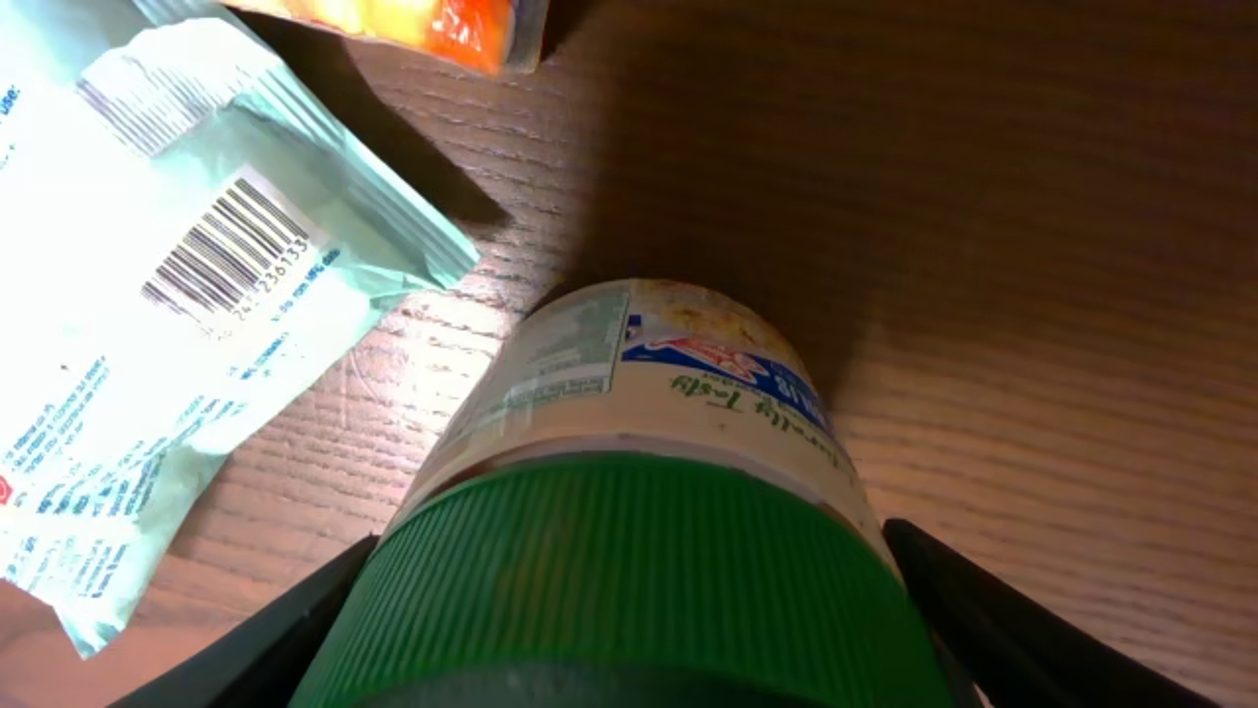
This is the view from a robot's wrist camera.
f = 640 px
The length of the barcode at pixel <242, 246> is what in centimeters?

2.2 centimeters.

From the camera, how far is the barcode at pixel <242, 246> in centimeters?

9.5 centimeters.

